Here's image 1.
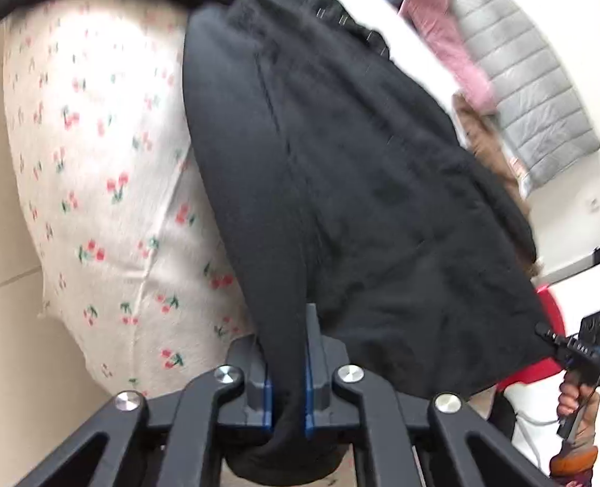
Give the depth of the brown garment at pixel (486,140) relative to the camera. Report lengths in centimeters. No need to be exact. Estimated at 79 centimetres.
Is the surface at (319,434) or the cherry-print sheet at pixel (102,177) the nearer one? Pretty sure it's the surface at (319,434).
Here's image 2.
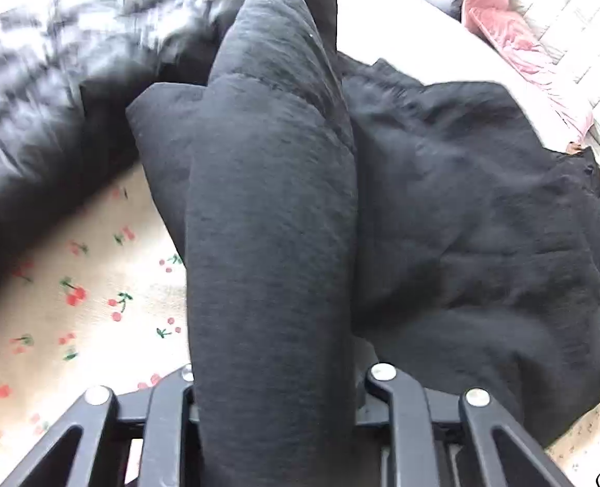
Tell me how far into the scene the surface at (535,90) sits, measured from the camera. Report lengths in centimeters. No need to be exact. Maybe 81 centimetres.
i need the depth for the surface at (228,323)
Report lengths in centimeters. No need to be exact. Depth: 7 centimetres.
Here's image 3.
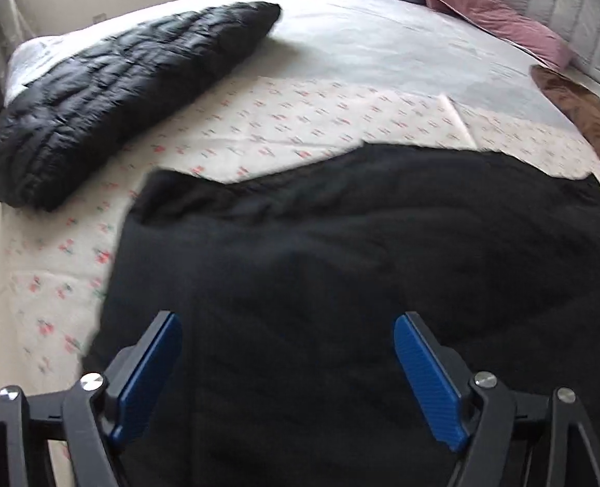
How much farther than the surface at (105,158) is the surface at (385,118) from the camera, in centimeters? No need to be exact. About 7 centimetres.
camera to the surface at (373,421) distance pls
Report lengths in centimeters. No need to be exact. It's 13 centimetres away.
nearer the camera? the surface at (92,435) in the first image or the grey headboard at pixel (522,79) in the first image The surface at (92,435) in the first image is closer to the camera.
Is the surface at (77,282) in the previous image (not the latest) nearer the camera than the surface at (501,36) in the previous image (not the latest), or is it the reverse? It's the surface at (77,282) in the previous image (not the latest).
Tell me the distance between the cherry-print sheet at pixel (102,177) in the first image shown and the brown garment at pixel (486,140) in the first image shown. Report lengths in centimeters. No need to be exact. Somewhere around 96 centimetres.
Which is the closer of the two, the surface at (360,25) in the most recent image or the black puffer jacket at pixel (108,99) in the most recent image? Pretty sure it's the black puffer jacket at pixel (108,99) in the most recent image.
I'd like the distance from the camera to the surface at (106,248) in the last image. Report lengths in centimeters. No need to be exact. Looks like 22 centimetres.
